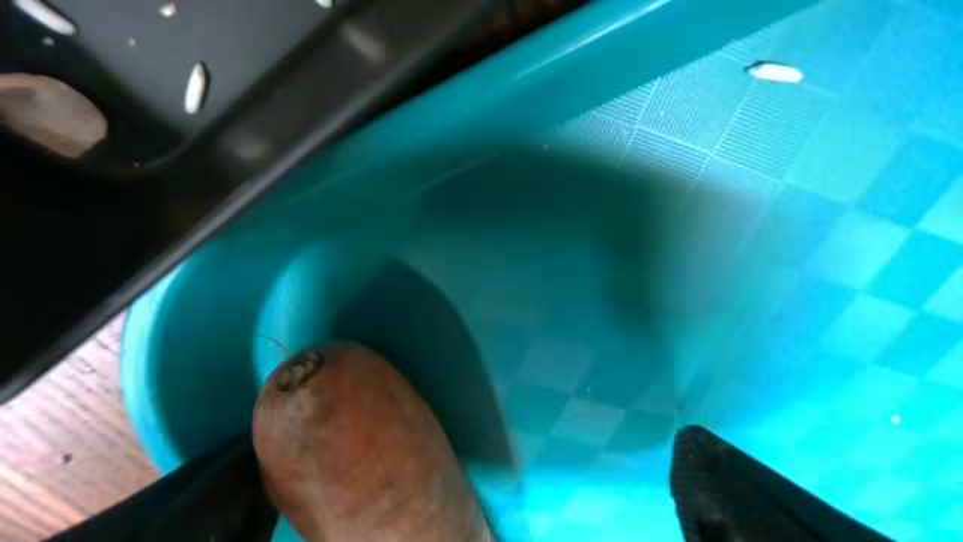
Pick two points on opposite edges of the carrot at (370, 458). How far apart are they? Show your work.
Real span ~ 2.9 cm
Edges: (274, 502), (439, 427)
Span in the image = sqrt((439 - 274)**2 + (502 - 427)**2) = 181 px
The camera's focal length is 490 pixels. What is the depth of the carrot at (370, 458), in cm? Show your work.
Depth = focal length * real span / span in the image = 490 * 2.9 / 181 = 7.9 cm
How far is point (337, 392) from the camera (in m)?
0.077
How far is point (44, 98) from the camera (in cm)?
6.6
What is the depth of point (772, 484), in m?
0.069
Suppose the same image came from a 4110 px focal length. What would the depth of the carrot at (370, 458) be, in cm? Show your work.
Depth = focal length * real span / span in the image = 4110 * 2.9 / 181 = 65.9 cm
